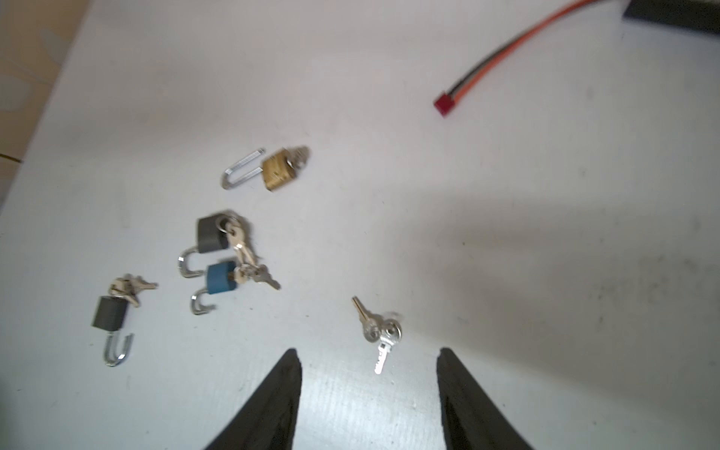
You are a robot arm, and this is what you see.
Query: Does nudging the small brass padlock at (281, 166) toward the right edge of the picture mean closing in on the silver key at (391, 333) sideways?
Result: yes
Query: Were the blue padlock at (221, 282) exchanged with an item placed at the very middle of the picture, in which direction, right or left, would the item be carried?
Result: left
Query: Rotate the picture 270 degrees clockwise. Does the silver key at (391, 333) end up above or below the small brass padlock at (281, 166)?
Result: above
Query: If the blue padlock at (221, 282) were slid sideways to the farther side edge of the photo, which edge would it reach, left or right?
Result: right
